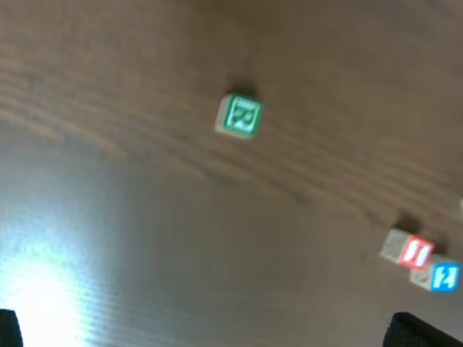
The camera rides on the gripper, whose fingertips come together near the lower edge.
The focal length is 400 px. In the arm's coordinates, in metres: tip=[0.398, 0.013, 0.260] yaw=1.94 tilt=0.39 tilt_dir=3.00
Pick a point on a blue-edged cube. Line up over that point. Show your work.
Blue-edged cube: at (436, 276)
Where the gripper would land: (138, 193)
Error right in the image ≈ 0.293 m
Error up in the image ≈ -0.082 m
Image right, in the arm's axes = (cos(yaw), sin(yaw)) = (cos(1.94), sin(1.94)) = (-0.361, 0.933)
Image up, in the arm's axes = (-sin(yaw), cos(yaw)) = (-0.933, -0.361)
Move = error right × image right + error up × image up = 0.293 × (-0.361, 0.933) + (-0.082) × (-0.933, -0.361) = (-0.029, 0.303) m
New position = tip + move = (0.398, 0.013) + (-0.029, 0.303) = (0.369, 0.316) m
Length of the move = √((-0.029)² + 0.303²) = 0.304 m
Lined up already (within 0.02 m)? 0.304 ≥ 0.02, so no
